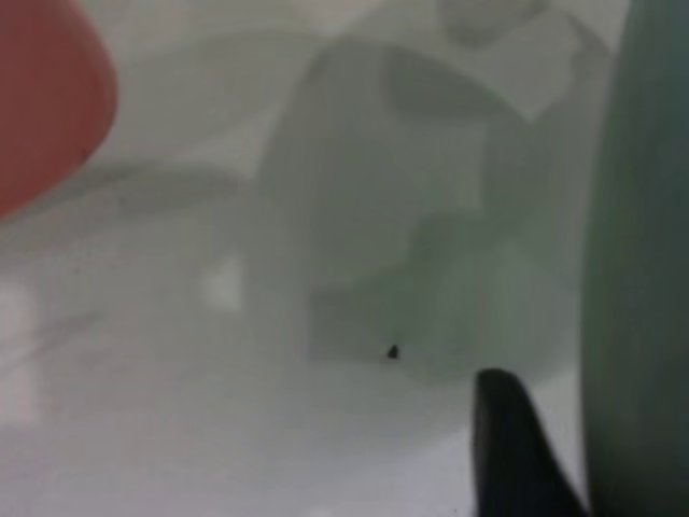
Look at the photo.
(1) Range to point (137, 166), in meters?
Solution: 0.194
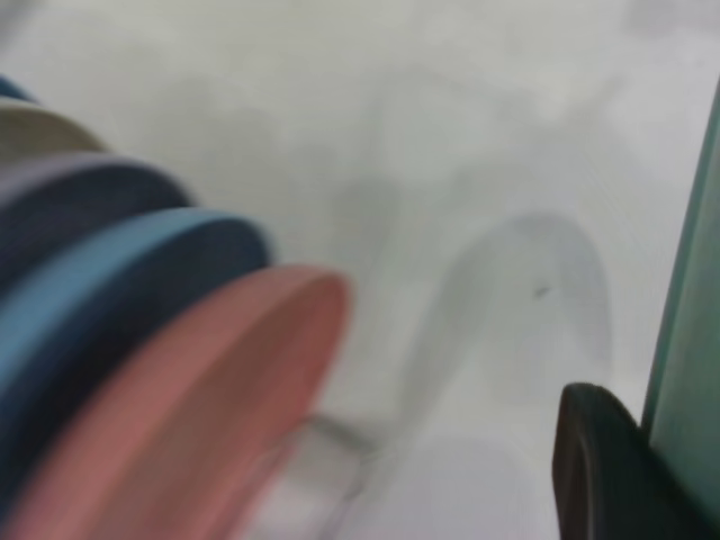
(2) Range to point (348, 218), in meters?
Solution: 0.388
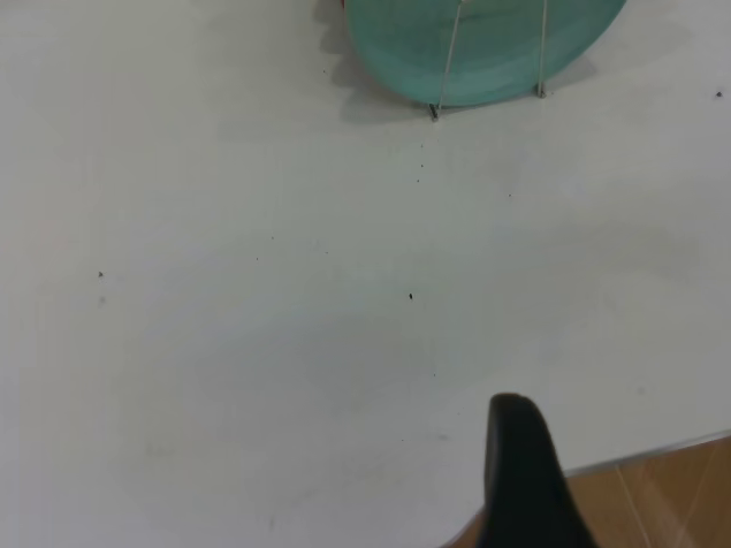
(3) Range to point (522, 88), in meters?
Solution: 0.545
